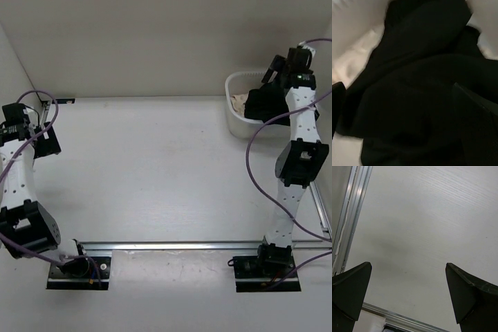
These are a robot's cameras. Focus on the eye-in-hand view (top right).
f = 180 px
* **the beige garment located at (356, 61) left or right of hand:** left
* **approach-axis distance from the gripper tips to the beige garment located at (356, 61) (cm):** 12.7
